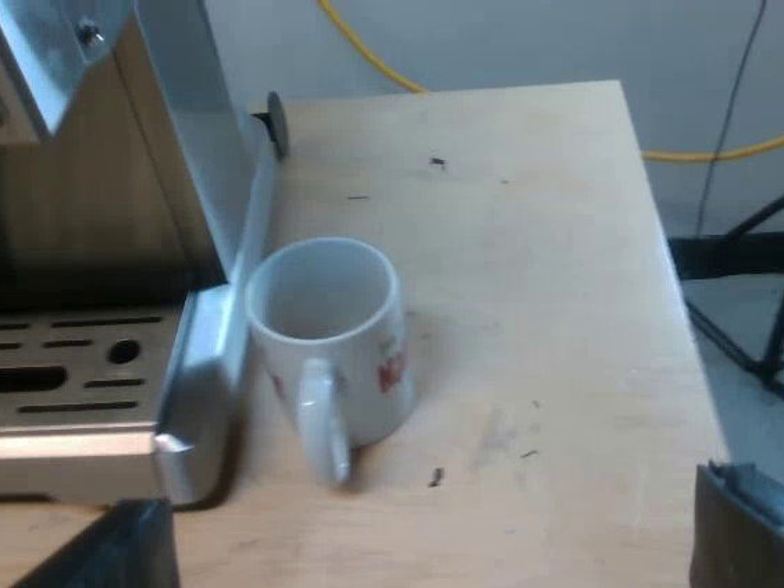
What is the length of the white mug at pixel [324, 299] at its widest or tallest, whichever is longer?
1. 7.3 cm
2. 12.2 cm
2
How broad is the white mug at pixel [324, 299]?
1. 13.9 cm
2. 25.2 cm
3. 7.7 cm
3
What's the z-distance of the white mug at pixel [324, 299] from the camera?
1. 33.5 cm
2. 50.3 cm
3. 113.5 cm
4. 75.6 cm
2
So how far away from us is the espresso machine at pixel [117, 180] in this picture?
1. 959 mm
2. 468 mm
2
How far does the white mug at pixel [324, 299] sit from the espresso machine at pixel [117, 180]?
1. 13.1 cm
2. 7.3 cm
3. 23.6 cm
1
